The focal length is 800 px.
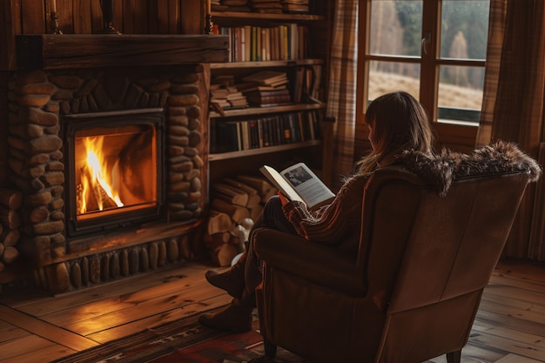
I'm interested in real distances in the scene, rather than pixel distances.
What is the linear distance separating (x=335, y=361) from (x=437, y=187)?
78 cm

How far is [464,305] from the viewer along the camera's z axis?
3098 mm

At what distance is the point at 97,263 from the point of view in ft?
14.2

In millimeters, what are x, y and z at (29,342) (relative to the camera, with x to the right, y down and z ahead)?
(-1067, 706, 3525)

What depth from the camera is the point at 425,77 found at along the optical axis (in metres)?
5.26

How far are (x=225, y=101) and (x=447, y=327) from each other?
2399 mm

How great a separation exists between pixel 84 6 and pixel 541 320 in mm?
2753

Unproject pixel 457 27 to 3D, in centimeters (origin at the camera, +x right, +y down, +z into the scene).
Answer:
(118, -98, 513)

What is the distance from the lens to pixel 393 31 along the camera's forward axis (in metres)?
5.46

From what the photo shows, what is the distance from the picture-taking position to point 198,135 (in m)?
4.75

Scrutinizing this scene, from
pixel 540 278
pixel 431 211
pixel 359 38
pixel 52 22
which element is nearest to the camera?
pixel 431 211

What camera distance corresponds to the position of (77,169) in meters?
4.34

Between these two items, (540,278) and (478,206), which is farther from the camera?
(540,278)

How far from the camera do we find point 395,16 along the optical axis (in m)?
5.44

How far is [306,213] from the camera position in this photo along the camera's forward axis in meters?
3.14

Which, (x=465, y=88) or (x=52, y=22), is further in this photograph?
(x=465, y=88)

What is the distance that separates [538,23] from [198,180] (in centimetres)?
216

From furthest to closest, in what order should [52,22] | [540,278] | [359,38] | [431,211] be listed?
[359,38] > [540,278] > [52,22] > [431,211]

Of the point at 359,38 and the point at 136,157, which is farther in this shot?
the point at 359,38

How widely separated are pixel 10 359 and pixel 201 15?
2.20 meters

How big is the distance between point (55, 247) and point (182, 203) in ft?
2.88

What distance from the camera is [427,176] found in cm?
262

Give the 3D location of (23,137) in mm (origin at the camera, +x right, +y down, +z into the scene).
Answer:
(-1234, -220, 3979)
